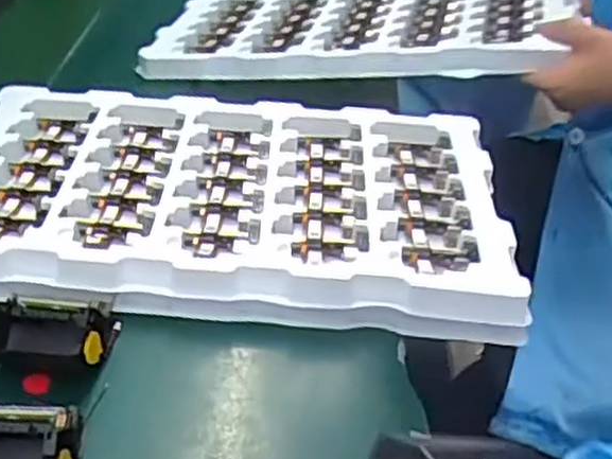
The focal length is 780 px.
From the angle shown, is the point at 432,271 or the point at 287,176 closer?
the point at 432,271

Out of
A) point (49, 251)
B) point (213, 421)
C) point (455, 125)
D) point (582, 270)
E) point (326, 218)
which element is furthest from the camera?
point (582, 270)

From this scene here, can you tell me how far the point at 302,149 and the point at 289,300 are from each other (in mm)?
185

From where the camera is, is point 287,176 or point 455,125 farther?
point 455,125

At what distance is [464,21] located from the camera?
76.5 cm

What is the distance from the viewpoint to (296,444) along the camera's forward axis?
452 mm

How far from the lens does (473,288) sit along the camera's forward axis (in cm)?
51.6

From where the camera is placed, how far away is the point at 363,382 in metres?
0.50

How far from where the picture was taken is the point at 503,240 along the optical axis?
0.56 metres

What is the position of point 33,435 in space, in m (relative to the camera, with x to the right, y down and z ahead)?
(-0.150, 0.113, 0.419)

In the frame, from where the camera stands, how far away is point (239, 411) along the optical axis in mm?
465

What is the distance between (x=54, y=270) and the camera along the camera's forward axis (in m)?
0.51

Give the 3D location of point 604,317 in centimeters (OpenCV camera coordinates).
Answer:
(30.5, 9.1, 82.9)

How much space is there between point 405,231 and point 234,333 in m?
0.15

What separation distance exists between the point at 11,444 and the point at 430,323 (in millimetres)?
271

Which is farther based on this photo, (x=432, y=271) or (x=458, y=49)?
(x=458, y=49)

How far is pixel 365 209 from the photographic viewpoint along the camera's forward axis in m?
0.58

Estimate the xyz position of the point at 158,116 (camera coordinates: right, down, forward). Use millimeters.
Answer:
(-130, -100, 678)

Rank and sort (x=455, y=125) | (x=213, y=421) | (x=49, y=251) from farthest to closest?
1. (x=455, y=125)
2. (x=49, y=251)
3. (x=213, y=421)

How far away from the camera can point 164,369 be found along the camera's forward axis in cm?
48.7

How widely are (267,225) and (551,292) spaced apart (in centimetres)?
41.2

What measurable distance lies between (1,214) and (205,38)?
1.270ft

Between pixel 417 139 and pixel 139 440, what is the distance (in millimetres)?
355
